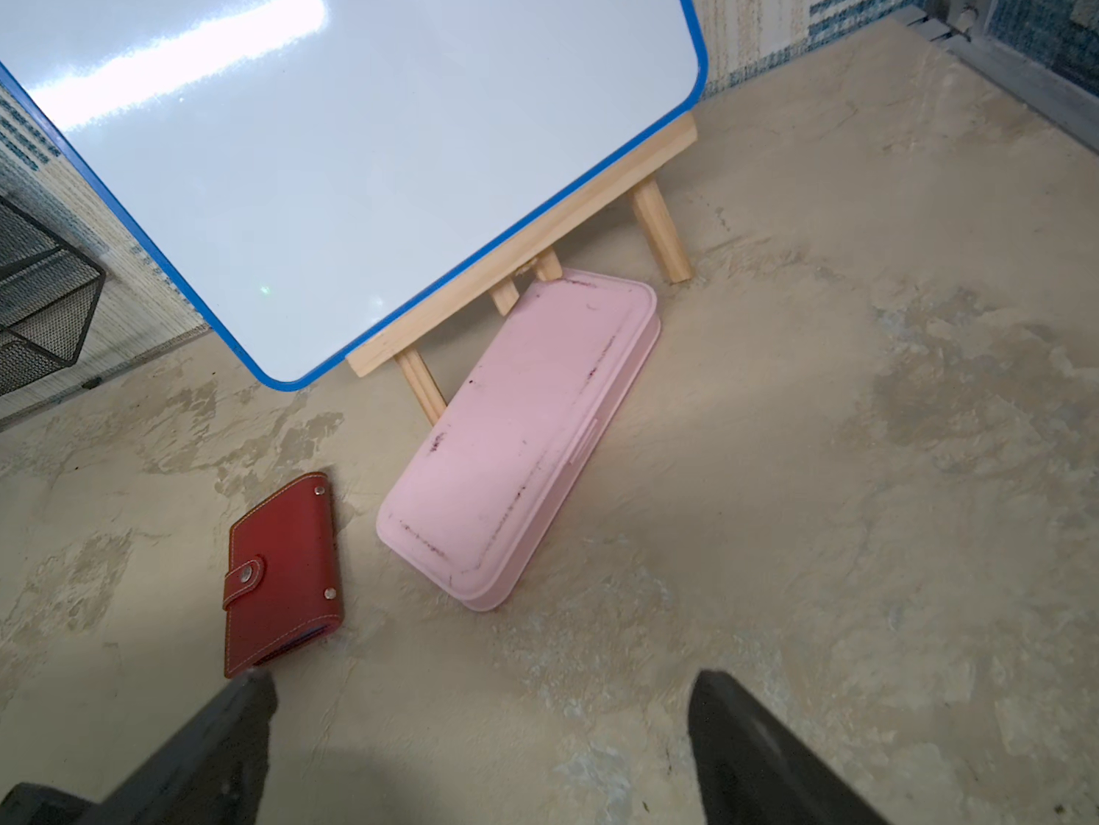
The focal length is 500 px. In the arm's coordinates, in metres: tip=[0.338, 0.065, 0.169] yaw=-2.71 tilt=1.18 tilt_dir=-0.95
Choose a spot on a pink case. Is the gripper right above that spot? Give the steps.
Pink case: at (517, 449)
Where the gripper would land: (631, 783)
Gap right in the image ≈ -0.031 m
Gap up in the image ≈ 0.141 m
Image right, in the arm's axes = (cos(yaw), sin(yaw)) = (cos(-2.71), sin(-2.71)) = (-0.908, -0.418)
Image up, in the arm's axes = (-sin(yaw), cos(yaw)) = (0.418, -0.908)
Move = gap right · image right + gap up · image up = -0.031 · (-0.908, -0.418) + 0.141 · (0.418, -0.908) = (0.087, -0.115) m
New position = tip + move = (0.338, 0.065) + (0.087, -0.115) = (0.425, -0.050) m
Distance to move = √(0.087² + (-0.115)²) = 0.144 m
Lined up (within 0.02 m)? 0.144 ≥ 0.02, so no
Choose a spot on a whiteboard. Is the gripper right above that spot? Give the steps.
Whiteboard: at (333, 158)
Where the gripper would land: (631, 783)
Gap right in the image ≈ -0.079 m
Gap up in the image ≈ 0.236 m
Image right, in the arm's axes = (cos(yaw), sin(yaw)) = (cos(-2.71), sin(-2.71)) = (-0.908, -0.418)
Image up, in the arm's axes = (-sin(yaw), cos(yaw)) = (0.418, -0.908)
Move = gap right · image right + gap up · image up = -0.079 · (-0.908, -0.418) + 0.236 · (0.418, -0.908) = (0.170, -0.181) m
New position = tip + move = (0.338, 0.065) + (0.170, -0.181) = (0.508, -0.116) m
Distance to move = √(0.170² + (-0.181)²) = 0.248 m
Lined up (within 0.02 m)? 0.248 ≥ 0.02, so no
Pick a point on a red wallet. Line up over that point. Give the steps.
Red wallet: at (284, 576)
Where the gripper would land: (631, 783)
Gap right in the image ≈ -0.195 m
Gap up in the image ≈ 0.104 m
Image right, in the arm's axes = (cos(yaw), sin(yaw)) = (cos(-2.71), sin(-2.71)) = (-0.908, -0.418)
Image up, in the arm's axes = (-sin(yaw), cos(yaw)) = (0.418, -0.908)
Move = gap right · image right + gap up · image up = -0.195 · (-0.908, -0.418) + 0.104 · (0.418, -0.908) = (0.221, -0.013) m
New position = tip + move = (0.338, 0.065) + (0.221, -0.013) = (0.559, 0.052) m
Distance to move = √(0.221² + (-0.013)²) = 0.221 m
Lined up to begin with (within 0.02 m)? 0.221 ≥ 0.02, so no
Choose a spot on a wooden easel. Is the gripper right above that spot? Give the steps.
Wooden easel: at (653, 221)
Where the gripper would land: (631, 783)
Gap right in the image ≈ 0.069 m
Gap up in the image ≈ 0.257 m
Image right, in the arm's axes = (cos(yaw), sin(yaw)) = (cos(-2.71), sin(-2.71)) = (-0.908, -0.418)
Image up, in the arm's axes = (-sin(yaw), cos(yaw)) = (0.418, -0.908)
Move = gap right · image right + gap up · image up = 0.069 · (-0.908, -0.418) + 0.257 · (0.418, -0.908) = (0.045, -0.262) m
New position = tip + move = (0.338, 0.065) + (0.045, -0.262) = (0.383, -0.197) m
Distance to move = √(0.045² + (-0.262)²) = 0.266 m
Lined up (within 0.02 m)? 0.266 ≥ 0.02, so no
